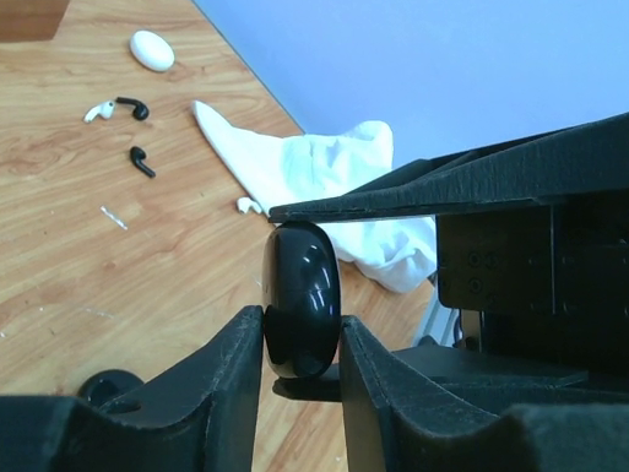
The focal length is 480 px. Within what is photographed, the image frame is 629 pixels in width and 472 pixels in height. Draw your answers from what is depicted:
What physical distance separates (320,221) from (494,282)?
74 mm

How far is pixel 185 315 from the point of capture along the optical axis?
377mm

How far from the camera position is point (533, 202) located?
0.138 m

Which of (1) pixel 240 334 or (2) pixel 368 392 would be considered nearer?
(2) pixel 368 392

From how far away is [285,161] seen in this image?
0.604m

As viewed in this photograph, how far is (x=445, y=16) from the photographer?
66.8cm

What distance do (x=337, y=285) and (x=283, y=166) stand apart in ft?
1.557

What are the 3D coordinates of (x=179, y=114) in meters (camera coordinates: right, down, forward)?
(-0.148, -0.132, 0.527)

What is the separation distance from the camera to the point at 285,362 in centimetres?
13.4

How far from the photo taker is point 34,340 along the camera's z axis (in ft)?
0.946

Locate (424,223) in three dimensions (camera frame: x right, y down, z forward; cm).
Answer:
(13.0, -1.4, 57.2)

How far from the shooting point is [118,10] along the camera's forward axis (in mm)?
562

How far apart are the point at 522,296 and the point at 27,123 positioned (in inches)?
15.27

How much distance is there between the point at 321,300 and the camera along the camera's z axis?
130mm

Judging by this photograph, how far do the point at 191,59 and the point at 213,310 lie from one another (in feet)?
1.189

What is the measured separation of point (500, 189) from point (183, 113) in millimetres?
459

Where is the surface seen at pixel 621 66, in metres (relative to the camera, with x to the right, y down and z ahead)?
(0.380, -0.209, 0.611)

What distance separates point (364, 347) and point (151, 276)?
30.2 centimetres

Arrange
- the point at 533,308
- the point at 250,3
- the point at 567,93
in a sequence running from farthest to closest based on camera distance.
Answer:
1. the point at 250,3
2. the point at 567,93
3. the point at 533,308

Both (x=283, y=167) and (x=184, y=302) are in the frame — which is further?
(x=283, y=167)

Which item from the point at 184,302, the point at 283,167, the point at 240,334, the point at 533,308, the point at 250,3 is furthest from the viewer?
the point at 250,3

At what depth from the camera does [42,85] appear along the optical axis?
41.5 centimetres
